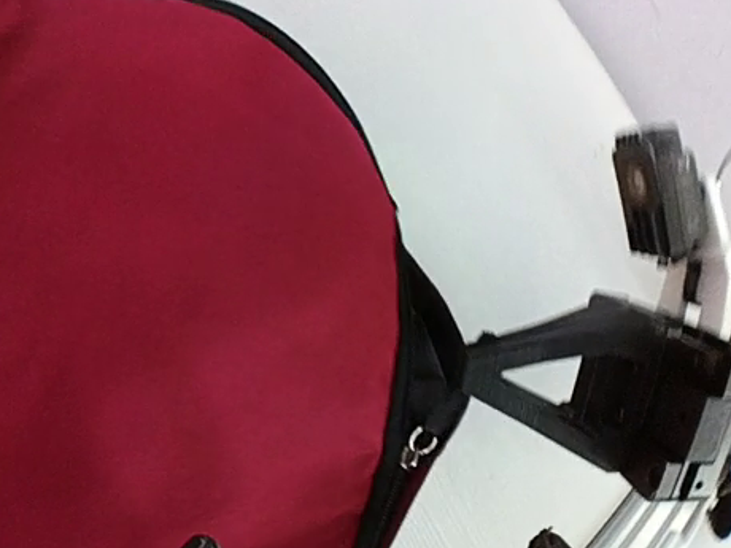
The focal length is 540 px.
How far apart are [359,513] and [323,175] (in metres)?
0.13

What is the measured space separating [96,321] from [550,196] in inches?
17.44

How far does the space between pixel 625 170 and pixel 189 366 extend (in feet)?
0.62

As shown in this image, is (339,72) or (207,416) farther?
(339,72)

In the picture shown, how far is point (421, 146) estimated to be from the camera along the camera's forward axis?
43.8 cm

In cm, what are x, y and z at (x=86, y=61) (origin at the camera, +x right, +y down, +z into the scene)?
(-10.0, -7.6, 16.6)

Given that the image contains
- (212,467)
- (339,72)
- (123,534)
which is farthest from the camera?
(339,72)

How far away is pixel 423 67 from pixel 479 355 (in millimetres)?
354

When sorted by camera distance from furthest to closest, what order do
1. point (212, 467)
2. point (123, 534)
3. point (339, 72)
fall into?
1. point (339, 72)
2. point (212, 467)
3. point (123, 534)

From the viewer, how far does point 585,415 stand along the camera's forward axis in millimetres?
211

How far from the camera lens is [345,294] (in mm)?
203

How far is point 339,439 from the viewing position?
0.19 m

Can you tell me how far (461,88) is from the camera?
49.4cm

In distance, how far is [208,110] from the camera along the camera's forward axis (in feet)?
0.61

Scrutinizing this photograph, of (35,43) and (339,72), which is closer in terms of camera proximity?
(35,43)

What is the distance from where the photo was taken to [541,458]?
0.39 m

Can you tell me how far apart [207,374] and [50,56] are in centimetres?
12.6

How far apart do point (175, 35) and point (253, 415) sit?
0.469 ft

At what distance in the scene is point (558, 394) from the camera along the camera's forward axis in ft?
1.36

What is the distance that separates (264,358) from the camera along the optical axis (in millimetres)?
184

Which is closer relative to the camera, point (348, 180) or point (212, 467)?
point (212, 467)

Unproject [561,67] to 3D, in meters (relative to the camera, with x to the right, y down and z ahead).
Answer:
(0.242, -0.258, 0.609)

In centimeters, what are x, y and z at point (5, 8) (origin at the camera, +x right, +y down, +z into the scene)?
(-13.2, -9.7, 15.2)
